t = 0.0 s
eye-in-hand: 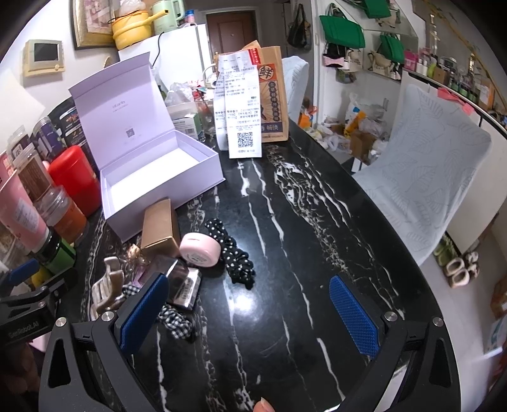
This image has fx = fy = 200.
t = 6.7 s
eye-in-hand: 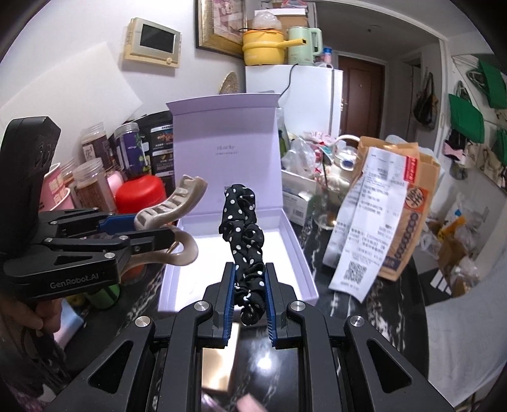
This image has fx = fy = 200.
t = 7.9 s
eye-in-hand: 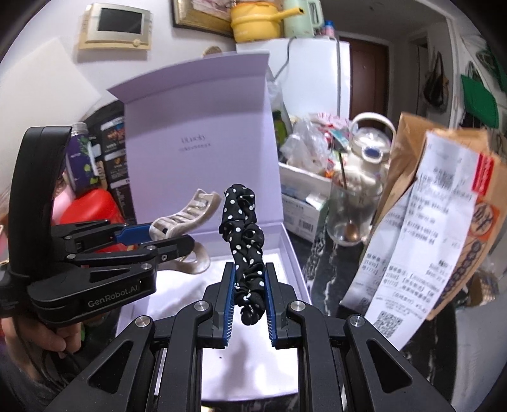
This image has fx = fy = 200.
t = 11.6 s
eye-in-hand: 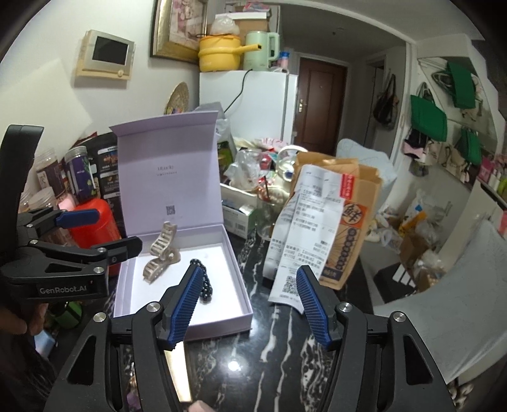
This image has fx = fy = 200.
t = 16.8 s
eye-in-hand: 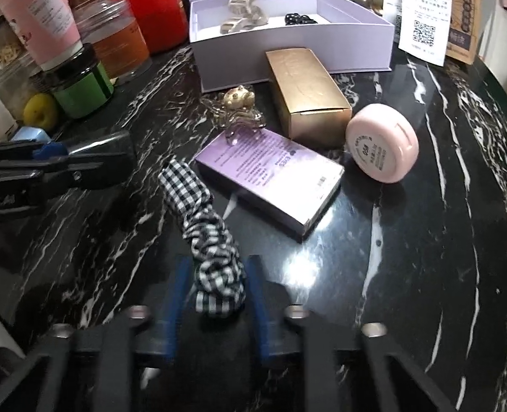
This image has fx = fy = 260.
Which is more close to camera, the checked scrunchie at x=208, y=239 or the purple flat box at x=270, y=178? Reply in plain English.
I'd say the checked scrunchie.
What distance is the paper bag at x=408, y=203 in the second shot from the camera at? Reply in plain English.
The depth is 230 millimeters.
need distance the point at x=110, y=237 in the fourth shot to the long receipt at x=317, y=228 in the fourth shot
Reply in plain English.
It's about 383 millimeters.
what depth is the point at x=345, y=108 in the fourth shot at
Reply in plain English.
The depth is 2947 millimeters.
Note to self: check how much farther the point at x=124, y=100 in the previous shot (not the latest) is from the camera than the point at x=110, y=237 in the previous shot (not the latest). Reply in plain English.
by 176 millimeters
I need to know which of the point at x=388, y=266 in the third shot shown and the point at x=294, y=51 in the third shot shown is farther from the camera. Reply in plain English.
The point at x=294, y=51 in the third shot shown is the farther one.
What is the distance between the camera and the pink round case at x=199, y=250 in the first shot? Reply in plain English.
I'd estimate 213 millimeters.
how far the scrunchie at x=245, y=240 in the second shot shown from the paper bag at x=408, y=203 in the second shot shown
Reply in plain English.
About 274 millimeters, straight-line.
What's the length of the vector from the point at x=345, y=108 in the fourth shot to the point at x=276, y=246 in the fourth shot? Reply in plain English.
Somewhere around 3774 millimeters.
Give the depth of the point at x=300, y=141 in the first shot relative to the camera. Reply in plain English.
I'd say 450 millimeters.
